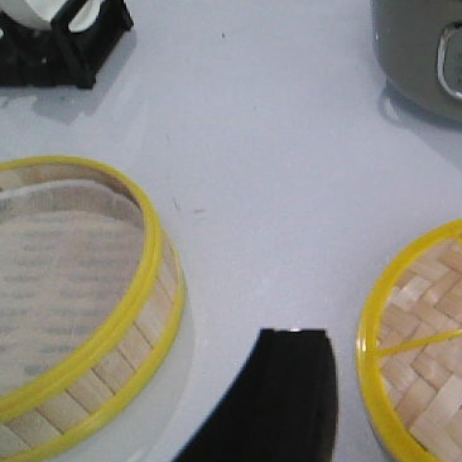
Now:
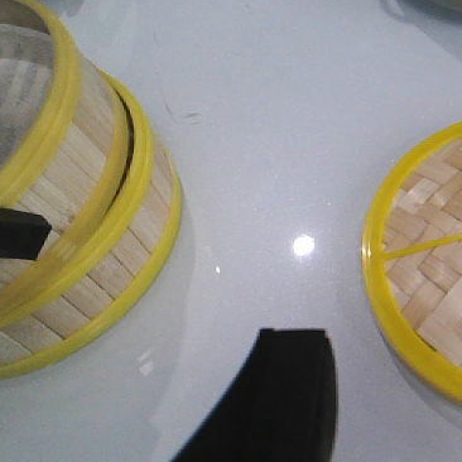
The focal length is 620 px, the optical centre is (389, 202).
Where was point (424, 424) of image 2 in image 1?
out of view
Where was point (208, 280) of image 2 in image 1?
[207, 374]
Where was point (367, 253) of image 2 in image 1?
[362, 349]
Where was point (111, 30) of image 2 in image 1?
[125, 130]
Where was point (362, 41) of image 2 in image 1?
[361, 143]
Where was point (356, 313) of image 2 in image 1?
[350, 409]
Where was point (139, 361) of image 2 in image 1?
[135, 457]
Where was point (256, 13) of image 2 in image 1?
[262, 115]
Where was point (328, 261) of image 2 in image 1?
hidden
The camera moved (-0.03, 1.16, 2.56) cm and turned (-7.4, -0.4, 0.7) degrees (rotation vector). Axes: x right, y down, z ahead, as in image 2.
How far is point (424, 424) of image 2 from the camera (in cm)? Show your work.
In image 1: out of view, so can't triangulate
Estimated depth ~ 35.6 cm
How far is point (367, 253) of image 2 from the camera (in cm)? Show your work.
In image 1: (362, 349)
Lens distortion: small
Corrected for the turn = (362, 349) rotated by (7.4, 0.4, -0.7) degrees = (368, 267)
Shift in y = 267 - 253 = 14 px
Pixels from centre = 267 - 202 = 65 px
Depth = (focal length * move down - pixels from centre * move ahead) / shift = (620 * 1.16 - 65 * 2.56) / 14 = (719.2 - 166.4) / 14 = 552.8 / 14 = 39.5 cm
